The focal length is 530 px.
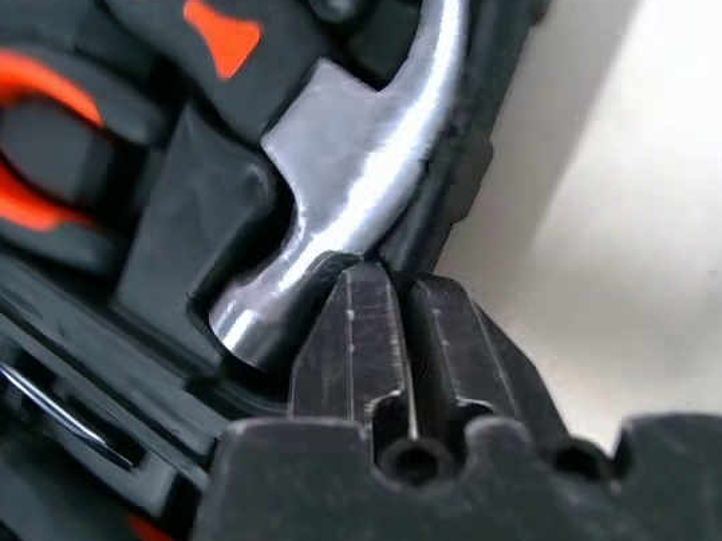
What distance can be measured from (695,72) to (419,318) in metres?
0.08

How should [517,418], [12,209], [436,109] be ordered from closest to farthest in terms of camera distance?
[517,418], [436,109], [12,209]

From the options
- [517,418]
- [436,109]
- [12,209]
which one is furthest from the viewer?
[12,209]

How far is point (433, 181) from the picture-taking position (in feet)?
0.35

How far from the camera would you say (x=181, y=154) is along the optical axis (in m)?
0.13

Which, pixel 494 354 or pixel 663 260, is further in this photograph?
pixel 663 260

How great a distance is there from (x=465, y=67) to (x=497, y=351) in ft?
0.20

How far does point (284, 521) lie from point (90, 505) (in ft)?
0.40

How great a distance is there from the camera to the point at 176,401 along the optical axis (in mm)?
126

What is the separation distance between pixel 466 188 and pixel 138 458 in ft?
0.36

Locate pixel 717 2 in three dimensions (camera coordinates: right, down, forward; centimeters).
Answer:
(7.2, -5.4, 10.6)

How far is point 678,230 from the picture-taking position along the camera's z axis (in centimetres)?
10.8

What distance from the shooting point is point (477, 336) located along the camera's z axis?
7.8 centimetres

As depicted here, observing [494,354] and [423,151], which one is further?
[423,151]

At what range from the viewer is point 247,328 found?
0.12 metres

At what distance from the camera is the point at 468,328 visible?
8.0 centimetres

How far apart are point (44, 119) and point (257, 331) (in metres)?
0.10

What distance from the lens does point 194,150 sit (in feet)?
0.43

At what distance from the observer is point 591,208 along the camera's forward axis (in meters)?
0.11

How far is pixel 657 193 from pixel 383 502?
0.09 metres

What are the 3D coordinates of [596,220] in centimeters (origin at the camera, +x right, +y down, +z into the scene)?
(5.1, -1.1, 11.4)

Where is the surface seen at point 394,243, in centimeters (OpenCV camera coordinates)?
(0.7, -0.6, 10.6)
